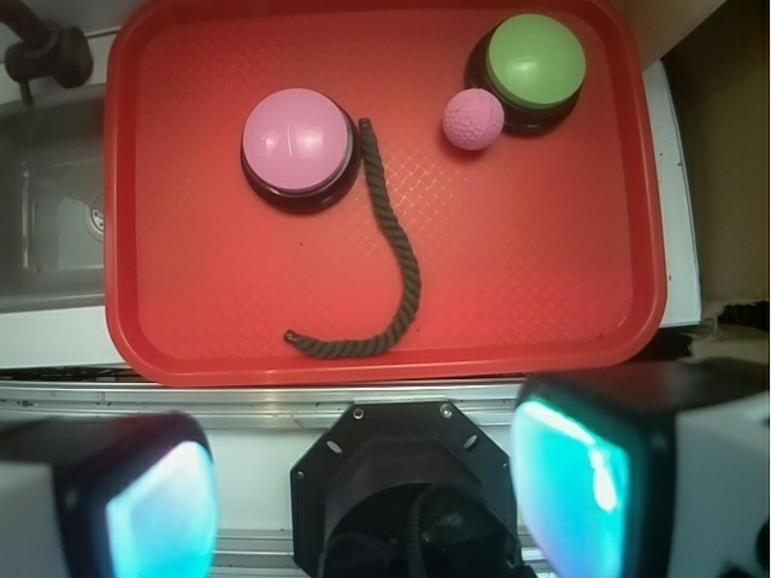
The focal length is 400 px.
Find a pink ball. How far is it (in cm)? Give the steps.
Location: (472, 118)
Opposite edges: (473, 88), (473, 151)
Apparent size = 151 - 88 = 63 px
Actual size ≈ 4.3 cm
Distance = focal length * actual size / apparent size = 400 * 4.3 / 63 = 27.3 cm
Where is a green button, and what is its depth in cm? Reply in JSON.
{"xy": [536, 62], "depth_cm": 27.0}
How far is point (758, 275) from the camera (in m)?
0.263
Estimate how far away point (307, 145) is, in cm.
27.6
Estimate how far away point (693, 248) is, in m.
0.310
